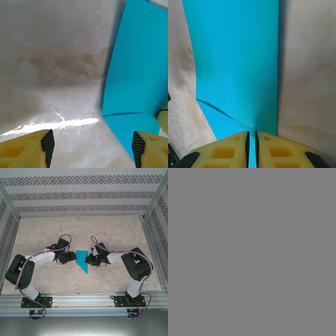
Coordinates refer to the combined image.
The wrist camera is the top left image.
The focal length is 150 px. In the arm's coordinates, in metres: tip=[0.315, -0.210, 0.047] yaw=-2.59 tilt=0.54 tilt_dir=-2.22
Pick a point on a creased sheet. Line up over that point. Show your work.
Creased sheet: pixel (148, 63)
Where the gripper would land: (73, 115)
Error right in the picture ~ 0.077 m
Error up in the picture ~ 0.038 m
Picture right, in the arm's axes = (cos(yaw), sin(yaw)) = (cos(-2.59), sin(-2.59)) = (-0.852, -0.524)
Picture up, in the arm's axes = (-sin(yaw), cos(yaw)) = (0.524, -0.852)
Move = error right * picture right + error up * picture up = 0.077 * (-0.852, -0.524) + 0.038 * (0.524, -0.852) = (-0.046, -0.073) m
Target = tip + move = (0.315, -0.210) + (-0.046, -0.073) = (0.269, -0.283) m
Length of the move = sqrt((-0.046)**2 + (-0.073)**2) = 0.086 m
Lined up before moving (within 0.02 m)? 0.086 >= 0.02, so no
